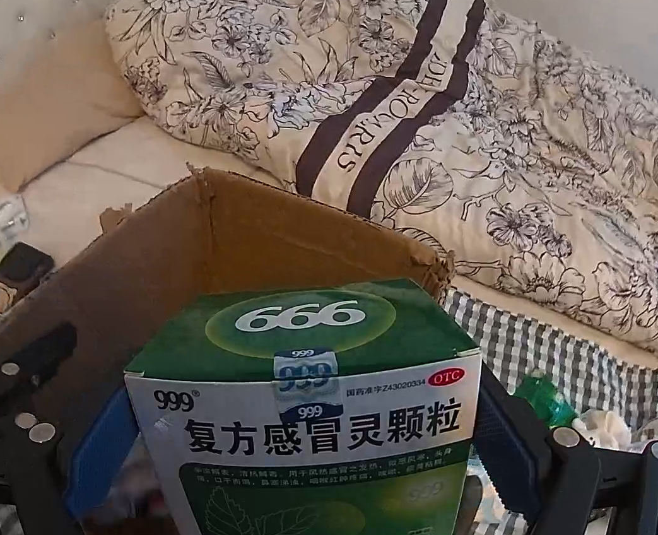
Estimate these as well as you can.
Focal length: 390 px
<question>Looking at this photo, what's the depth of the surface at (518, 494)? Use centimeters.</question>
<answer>approx. 6.9 cm</answer>
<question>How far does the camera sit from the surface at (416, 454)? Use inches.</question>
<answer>approx. 3.5 in</answer>
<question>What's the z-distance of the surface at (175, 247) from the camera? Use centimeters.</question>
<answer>approx. 31.2 cm</answer>
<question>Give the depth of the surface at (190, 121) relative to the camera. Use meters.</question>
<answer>approx. 0.580 m</answer>
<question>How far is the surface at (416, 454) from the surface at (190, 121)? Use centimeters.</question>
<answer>approx. 62.2 cm</answer>
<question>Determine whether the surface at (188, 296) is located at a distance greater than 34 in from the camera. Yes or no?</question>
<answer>no</answer>
